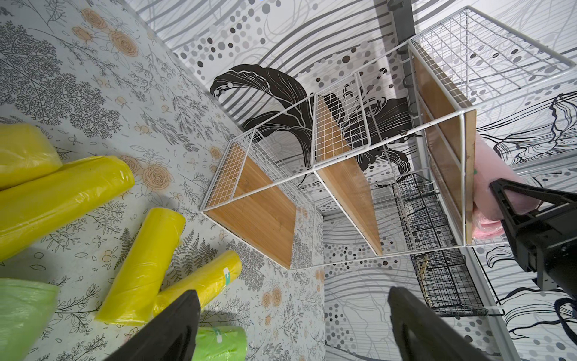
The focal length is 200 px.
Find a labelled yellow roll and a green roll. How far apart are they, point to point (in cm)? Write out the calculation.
Labelled yellow roll: pixel (209, 280), depth ≈ 31.2 cm
Green roll: pixel (221, 342), depth ≈ 30.4 cm
Gap across the image ≈ 8.7 cm
Depth gap = 31.2 − 30.4 = 0.8 cm
Total distance = √(gap across the image² + depth gap²) = √(8.7² + 0.8²) = 8.7 cm
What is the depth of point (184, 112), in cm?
41.2
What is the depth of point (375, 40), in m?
0.42
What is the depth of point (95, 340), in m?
0.23
